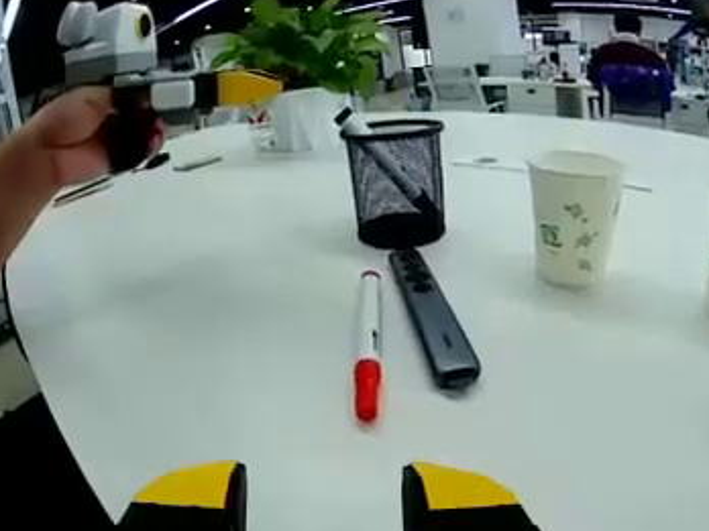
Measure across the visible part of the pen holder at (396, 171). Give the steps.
Physical size ~ 7.6 cm
Edge pixels: (354, 185), (444, 184)
Apparent size = sqrt((444 - 354)**2 + (185 - 184)**2) = 90 px
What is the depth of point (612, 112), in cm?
192.8
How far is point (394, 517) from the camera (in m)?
0.14
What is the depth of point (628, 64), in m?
1.72
